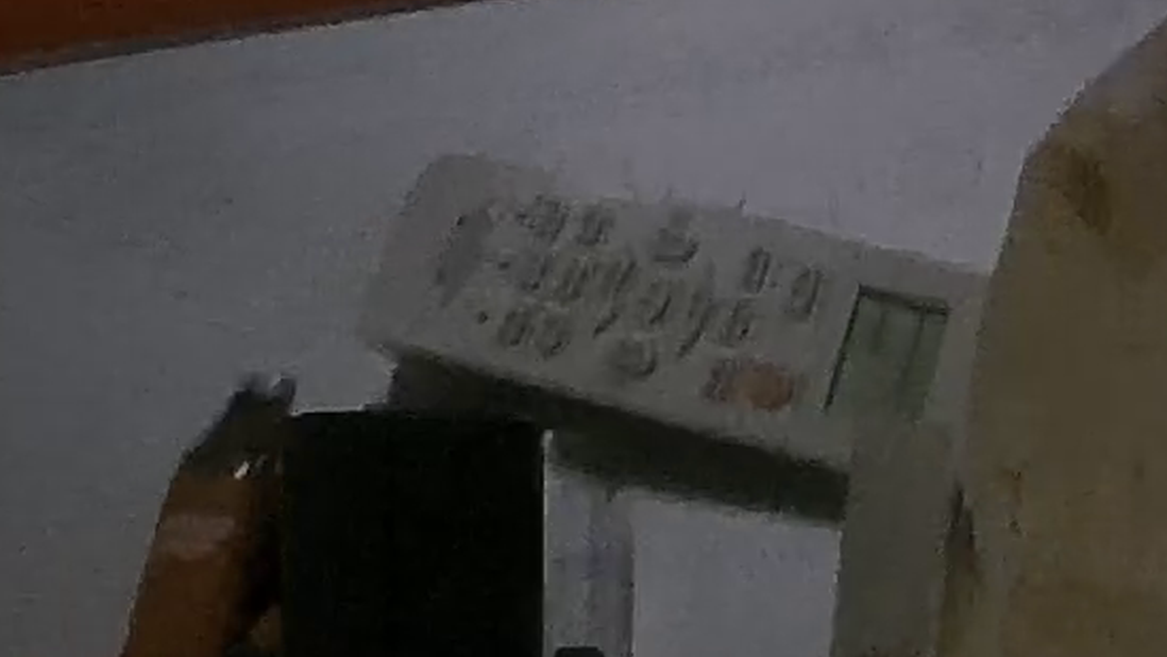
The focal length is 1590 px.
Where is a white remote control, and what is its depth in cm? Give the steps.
Location: (730, 326)
Edges: (648, 419), (702, 206)
Size in the image = √((702 - 648)² + (419 - 206)²) = 220 px
Actual size ≈ 4.2 cm
Depth = focal length × actual size / size in the image = 1590 × 4.2 / 220 = 30.4 cm
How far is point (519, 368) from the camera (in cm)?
29.7
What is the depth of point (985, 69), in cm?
31.5
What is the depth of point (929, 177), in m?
0.310
